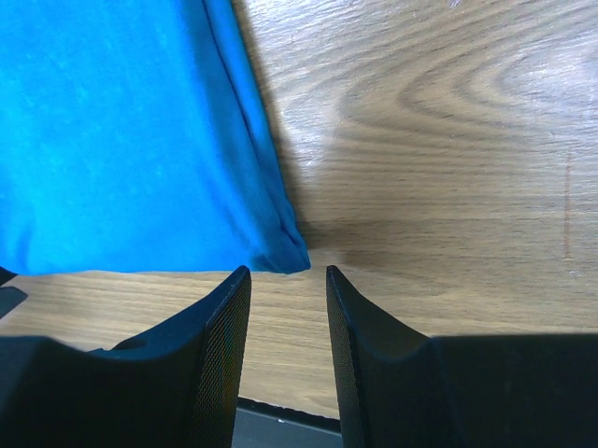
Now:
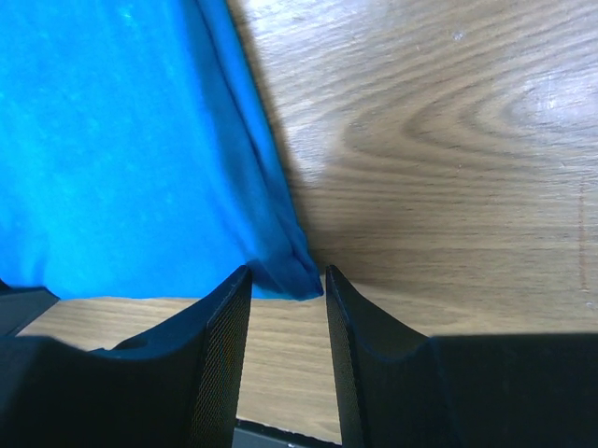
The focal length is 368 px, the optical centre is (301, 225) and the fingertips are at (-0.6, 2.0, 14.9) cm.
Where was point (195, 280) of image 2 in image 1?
[184, 254]
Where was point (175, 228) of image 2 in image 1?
[165, 201]
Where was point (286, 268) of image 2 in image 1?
[275, 243]
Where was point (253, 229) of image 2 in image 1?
[243, 201]
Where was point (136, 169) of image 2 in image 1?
[126, 140]
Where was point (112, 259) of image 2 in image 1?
[100, 231]
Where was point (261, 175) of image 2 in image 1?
[252, 148]
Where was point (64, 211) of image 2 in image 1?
[51, 182]
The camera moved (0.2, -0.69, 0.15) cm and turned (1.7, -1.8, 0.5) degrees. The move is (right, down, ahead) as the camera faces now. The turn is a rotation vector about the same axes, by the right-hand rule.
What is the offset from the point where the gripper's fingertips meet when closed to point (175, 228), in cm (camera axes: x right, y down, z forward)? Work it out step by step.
Same point in image 1: (165, 201)
Lens distortion: small
Corrected for the turn = (165, 201) rotated by (-1.7, 1.8, -0.5) degrees = (178, 213)
Disparity in y = 213 − 228 = -15 px
Pixels from centre = 213 − 225 = -12 px
Depth = (focal length × move down − pixels from centre × move ahead) / disparity = (368 × (-0.69) − (-12) × 0.15) / (-15) = (-253.92 − (-1.8)) / (-15) = -252.12 / (-15) = 16.8 cm
Right of the camera = (x − centre x) × depth / focal length = (175 − 301) × 16.8 / 368 = -5.8 cm
Down from the camera = (y − centre y) × depth / focal length = (228 − 225) × 16.8 / 368 = 0.1 cm
From the fingertips = (right, down, depth) − fingertips = (-5.8, 0.1, 16.8) − (-0.6, 2.0, 14.9) = (-5.2, -1.9, 1.9) cm
If I closed now, would that point be between the fingertips? no
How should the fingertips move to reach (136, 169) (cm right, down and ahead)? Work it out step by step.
Same point in image 1: (126, 140)
Lens distortion: small
Corrected for the turn = (126, 140) rotated by (-1.7, 1.8, -0.5) degrees = (140, 154)
Disparity in y = 154 − 169 = -15 px
Pixels from centre = 154 − 225 = -71 px
Depth = (focal length × move down − pixels from centre × move ahead) / disparity = (368 × (-0.69) − (-71) × 0.15) / (-15) = (-253.92 − (-10.65)) / (-15) = -243.27 / (-15) = 16.2 cm
Right of the camera = (x − centre x) × depth / focal length = (136 − 301) × 16.2 / 368 = -7.3 cm
Down from the camera = (y − centre y) × depth / focal length = (169 − 225) × 16.2 / 368 = -2.5 cm
From the fingertips = (right, down, depth) − fingertips = (-7.3, -2.5, 16.2) − (-0.6, 2.0, 14.9) = (-6.7, -4.5, 1.3) cm
If I closed now, would that point be between the fingertips? no
